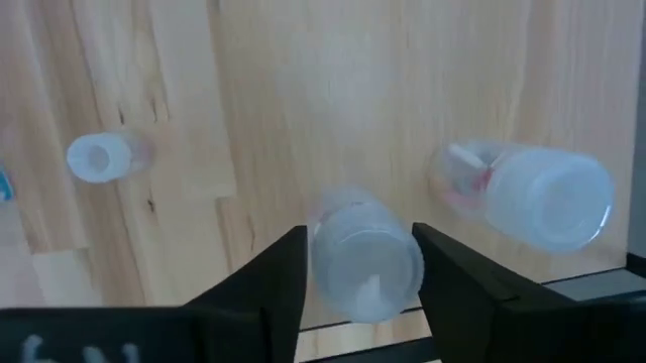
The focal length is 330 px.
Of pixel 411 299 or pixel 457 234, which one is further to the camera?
pixel 457 234

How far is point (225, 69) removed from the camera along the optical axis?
271 millimetres

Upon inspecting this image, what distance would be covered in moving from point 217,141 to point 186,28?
9.3 centimetres

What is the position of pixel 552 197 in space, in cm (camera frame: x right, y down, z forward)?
(6.9, 0.4, 9.9)

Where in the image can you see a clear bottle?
(365, 256)

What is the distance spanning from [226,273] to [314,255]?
0.768 feet

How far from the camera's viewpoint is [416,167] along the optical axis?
15.4 centimetres

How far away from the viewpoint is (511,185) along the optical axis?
10.5 centimetres

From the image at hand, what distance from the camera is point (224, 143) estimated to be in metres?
0.282

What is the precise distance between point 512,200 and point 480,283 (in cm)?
5.0

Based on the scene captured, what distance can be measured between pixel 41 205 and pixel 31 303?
0.295 ft

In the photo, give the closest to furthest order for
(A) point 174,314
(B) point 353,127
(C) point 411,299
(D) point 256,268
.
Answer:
1. (A) point 174,314
2. (D) point 256,268
3. (C) point 411,299
4. (B) point 353,127

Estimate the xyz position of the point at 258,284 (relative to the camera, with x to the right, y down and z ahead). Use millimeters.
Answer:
(-14, 21, 66)

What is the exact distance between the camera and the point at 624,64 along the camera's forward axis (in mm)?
160

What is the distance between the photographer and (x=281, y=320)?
2.91 inches

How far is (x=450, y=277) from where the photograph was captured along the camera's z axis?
0.076 meters

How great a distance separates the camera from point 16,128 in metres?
0.256

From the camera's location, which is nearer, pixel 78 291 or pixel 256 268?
pixel 256 268
